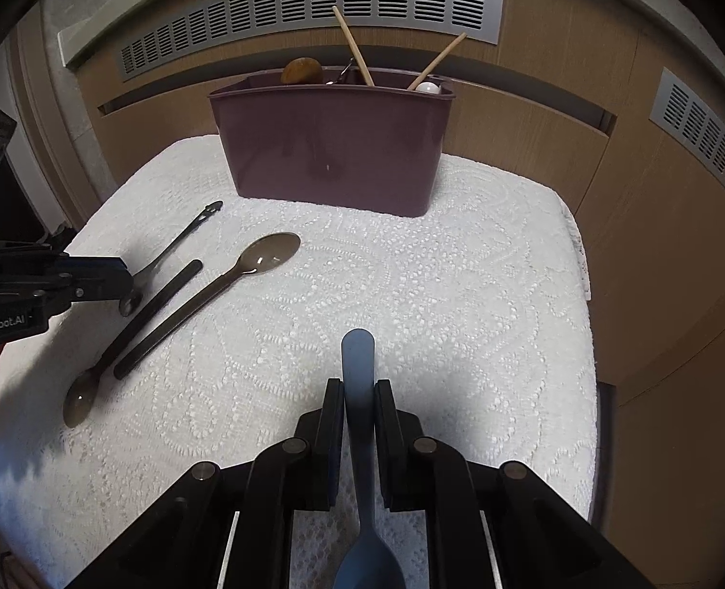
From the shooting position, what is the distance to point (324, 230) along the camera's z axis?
22.3 centimetres

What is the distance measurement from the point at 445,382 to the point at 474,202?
177mm

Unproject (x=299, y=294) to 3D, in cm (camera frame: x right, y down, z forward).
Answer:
(-4.0, 0.0, 18.6)

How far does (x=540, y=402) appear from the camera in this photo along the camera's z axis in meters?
0.143

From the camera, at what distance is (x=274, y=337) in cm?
16.7

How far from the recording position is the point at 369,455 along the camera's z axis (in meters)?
0.113

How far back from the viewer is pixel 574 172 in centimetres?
26.8

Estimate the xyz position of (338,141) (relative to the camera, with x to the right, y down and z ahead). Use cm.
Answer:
(-1.7, -11.0, 19.4)

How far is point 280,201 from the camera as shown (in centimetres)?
24.7

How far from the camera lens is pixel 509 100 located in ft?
0.791

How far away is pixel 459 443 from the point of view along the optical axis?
132mm

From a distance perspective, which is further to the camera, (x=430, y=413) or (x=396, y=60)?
(x=396, y=60)

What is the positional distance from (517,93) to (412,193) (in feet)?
0.636

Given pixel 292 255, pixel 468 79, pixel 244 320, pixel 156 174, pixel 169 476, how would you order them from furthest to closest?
pixel 156 174 > pixel 468 79 > pixel 292 255 > pixel 244 320 > pixel 169 476

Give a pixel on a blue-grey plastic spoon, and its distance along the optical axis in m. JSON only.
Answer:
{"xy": [359, 359], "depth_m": 0.120}

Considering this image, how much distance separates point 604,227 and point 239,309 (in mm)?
438

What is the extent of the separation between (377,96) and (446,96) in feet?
0.144

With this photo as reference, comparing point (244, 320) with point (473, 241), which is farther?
point (473, 241)
